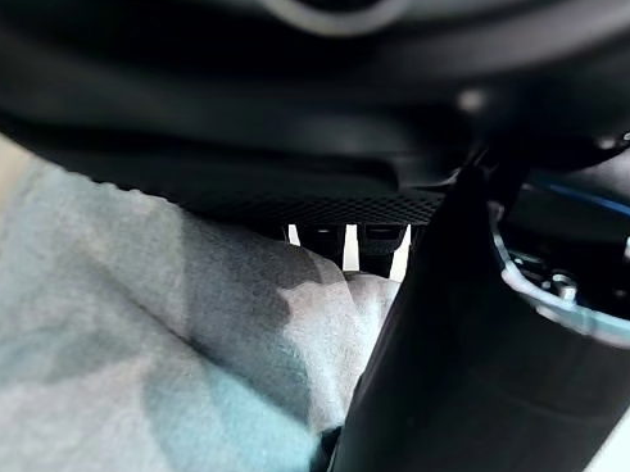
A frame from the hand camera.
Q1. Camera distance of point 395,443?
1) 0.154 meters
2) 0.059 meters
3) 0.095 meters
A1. 2

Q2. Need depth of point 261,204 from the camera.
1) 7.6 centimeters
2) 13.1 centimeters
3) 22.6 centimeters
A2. 1

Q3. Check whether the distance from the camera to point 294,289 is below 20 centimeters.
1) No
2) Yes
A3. 2

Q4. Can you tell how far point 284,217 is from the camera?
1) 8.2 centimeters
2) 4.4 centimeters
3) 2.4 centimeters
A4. 1

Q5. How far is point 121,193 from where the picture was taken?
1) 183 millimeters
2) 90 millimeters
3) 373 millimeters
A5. 2

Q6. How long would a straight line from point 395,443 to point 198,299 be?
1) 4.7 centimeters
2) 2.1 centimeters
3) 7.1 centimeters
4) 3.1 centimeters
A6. 1

